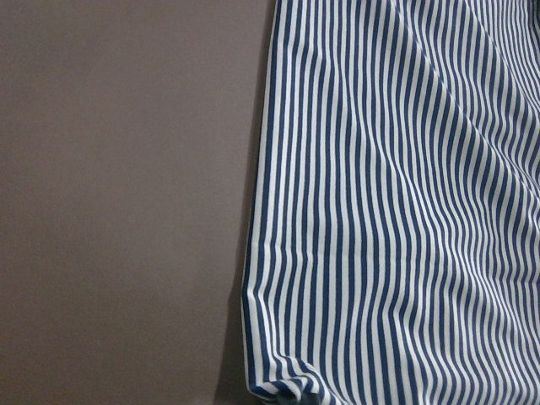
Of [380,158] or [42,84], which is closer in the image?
[42,84]

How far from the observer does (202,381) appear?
165mm

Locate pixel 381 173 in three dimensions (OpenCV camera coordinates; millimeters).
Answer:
(66, -19, 233)

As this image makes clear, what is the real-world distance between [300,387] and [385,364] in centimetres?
6.1

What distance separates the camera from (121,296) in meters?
0.161

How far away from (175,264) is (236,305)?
3.3cm

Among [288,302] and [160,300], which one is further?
[288,302]

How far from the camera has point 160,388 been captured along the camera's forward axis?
158 millimetres

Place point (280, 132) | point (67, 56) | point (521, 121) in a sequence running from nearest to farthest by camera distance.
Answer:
point (67, 56) → point (280, 132) → point (521, 121)

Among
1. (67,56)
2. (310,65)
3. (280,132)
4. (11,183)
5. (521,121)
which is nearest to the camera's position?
(11,183)

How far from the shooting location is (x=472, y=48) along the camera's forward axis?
30.2 cm

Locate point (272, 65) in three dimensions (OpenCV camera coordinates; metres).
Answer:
(0.001, -0.078, 0.219)

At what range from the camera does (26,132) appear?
16.1 centimetres

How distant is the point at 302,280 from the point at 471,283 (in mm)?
113

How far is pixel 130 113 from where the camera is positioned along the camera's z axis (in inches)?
7.08

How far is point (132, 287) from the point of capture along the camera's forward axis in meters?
0.163

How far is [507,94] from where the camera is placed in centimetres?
29.9

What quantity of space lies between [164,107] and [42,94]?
5.1cm

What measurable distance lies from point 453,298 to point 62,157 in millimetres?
218

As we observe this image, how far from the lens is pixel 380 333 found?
0.204 meters

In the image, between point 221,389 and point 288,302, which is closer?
point 221,389

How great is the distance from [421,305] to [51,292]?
0.182 m

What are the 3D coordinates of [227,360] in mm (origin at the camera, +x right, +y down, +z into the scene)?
(-19, 68, 170)
